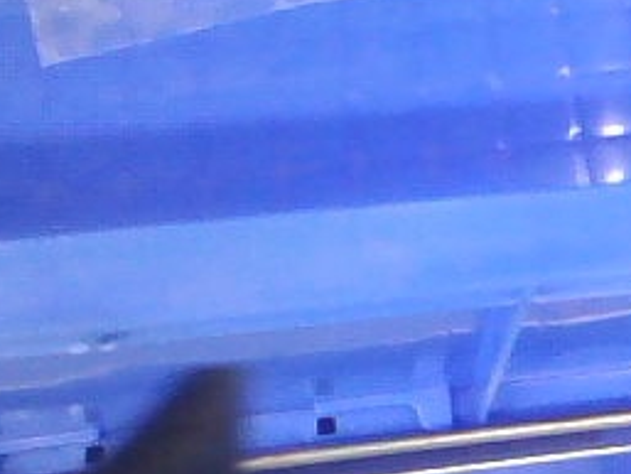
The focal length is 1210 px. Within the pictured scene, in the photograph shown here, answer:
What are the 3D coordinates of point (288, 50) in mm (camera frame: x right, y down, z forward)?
(-8, -55, 360)

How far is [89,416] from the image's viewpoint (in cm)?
27.9

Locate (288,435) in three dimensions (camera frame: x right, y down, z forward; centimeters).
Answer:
(-0.6, 4.9, 30.8)

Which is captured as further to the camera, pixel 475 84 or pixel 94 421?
pixel 475 84

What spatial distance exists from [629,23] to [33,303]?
236mm

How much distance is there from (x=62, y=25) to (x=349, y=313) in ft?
0.73

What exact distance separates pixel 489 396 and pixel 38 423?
100mm

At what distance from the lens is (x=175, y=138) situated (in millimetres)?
354

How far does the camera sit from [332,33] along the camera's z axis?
0.36 m

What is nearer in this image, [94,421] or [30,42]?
[94,421]

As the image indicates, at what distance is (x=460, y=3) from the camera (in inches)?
14.15

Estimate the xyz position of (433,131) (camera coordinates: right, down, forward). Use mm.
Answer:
(34, -30, 350)

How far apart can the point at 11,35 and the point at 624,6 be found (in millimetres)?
183

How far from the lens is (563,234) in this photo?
0.556ft

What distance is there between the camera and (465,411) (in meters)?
0.30

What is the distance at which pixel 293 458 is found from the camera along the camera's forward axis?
0.975ft

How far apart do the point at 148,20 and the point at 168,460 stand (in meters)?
0.28

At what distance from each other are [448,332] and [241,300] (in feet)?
0.28

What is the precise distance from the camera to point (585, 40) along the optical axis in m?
0.35

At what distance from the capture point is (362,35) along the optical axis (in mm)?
359
